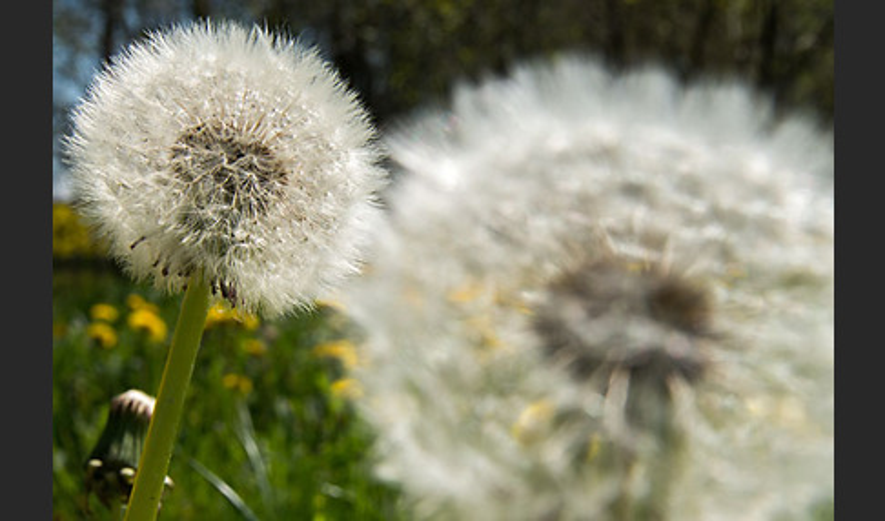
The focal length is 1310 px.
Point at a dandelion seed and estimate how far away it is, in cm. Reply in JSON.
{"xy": [226, 166], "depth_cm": 18.4}
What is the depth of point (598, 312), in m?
0.221
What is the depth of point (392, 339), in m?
0.233
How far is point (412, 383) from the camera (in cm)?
22.5
